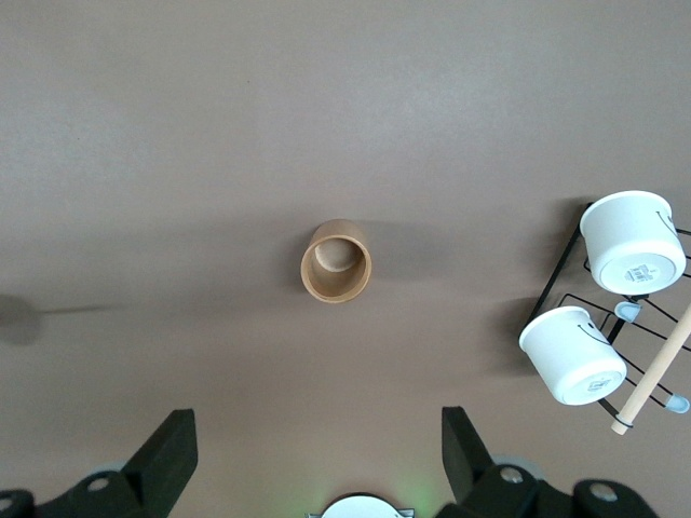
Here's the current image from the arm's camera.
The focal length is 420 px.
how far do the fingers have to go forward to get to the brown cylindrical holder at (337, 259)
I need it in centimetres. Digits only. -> 42.3
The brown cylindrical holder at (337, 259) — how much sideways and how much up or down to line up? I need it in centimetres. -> right 0.0 and up 1.3
